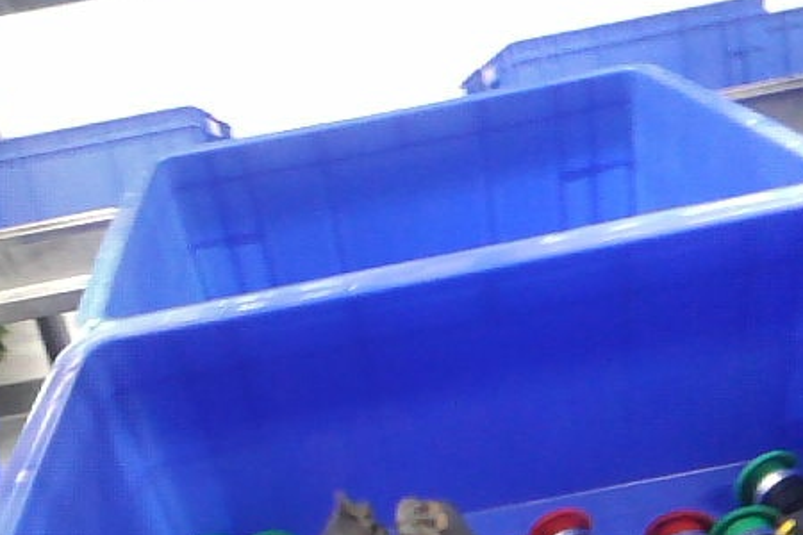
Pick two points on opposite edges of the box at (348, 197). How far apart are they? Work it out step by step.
Real size ≈ 42.5 cm
Endpoints: (103, 243), (768, 120)
Size in pixels = √((768 - 103)² + (243 - 120)²) = 676 px
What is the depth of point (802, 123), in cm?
105.6
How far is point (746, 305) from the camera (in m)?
0.462
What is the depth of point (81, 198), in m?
1.353
